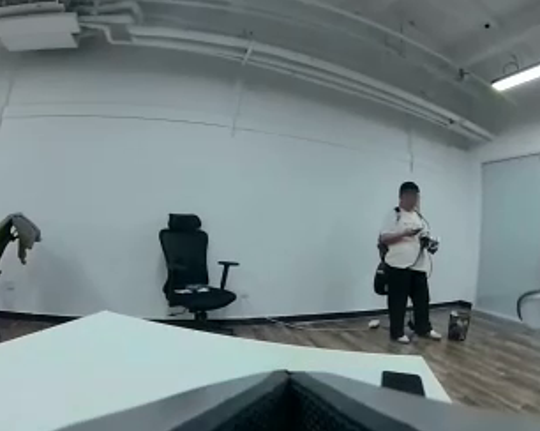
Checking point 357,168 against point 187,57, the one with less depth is point 187,57.
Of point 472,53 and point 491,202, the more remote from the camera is point 491,202.
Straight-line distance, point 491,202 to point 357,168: 2.5 m.
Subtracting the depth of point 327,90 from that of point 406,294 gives -0.8 m.
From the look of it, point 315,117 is 3.1 m from the camera.
